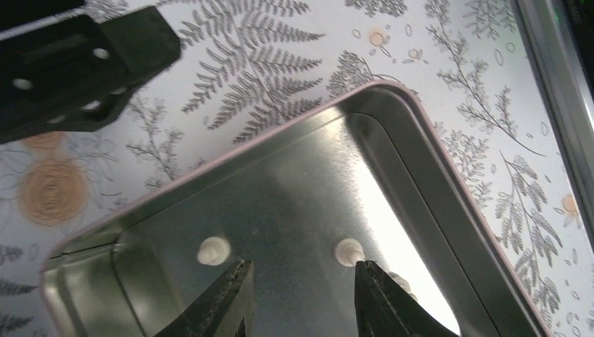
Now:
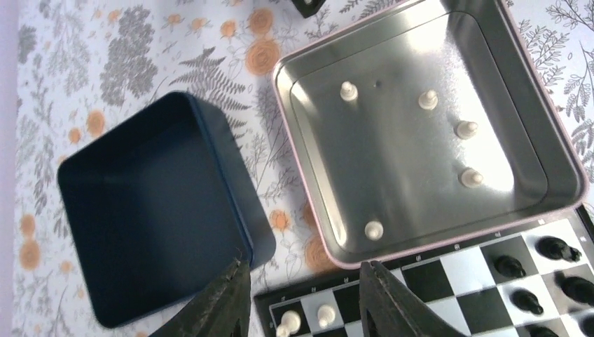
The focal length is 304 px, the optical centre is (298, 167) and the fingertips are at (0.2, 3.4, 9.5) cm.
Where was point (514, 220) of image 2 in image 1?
out of view
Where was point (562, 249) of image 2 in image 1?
out of view
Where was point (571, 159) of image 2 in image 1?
out of view
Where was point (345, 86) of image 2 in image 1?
[207, 247]
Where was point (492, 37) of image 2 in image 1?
[406, 149]
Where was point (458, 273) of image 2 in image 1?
out of view
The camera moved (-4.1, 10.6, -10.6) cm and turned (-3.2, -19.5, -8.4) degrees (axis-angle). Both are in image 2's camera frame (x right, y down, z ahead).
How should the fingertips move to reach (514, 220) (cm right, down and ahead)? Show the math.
Same point in image 1: out of view, so can't triangulate
Estimated depth ~ 21.8 cm
Right of the camera ~ 15.7 cm
Down from the camera ~ 3.9 cm
Offset = (right, down, depth) - fingertips = (15.7, 3.9, 21.8) - (0.2, 3.4, 9.5) = (15.5, 0.5, 12.3) cm
Would the fingertips close on that exact spot? no
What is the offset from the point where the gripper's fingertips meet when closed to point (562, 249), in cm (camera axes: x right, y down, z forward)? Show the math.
Same point in image 1: out of view, so can't triangulate
Estimated depth ~ 21.6 cm
Right of the camera ~ 19.1 cm
Down from the camera ~ 5.9 cm
Offset = (right, down, depth) - fingertips = (19.1, 5.9, 21.6) - (0.2, 3.4, 9.5) = (18.9, 2.5, 12.1) cm
Would the fingertips close on that exact spot? no
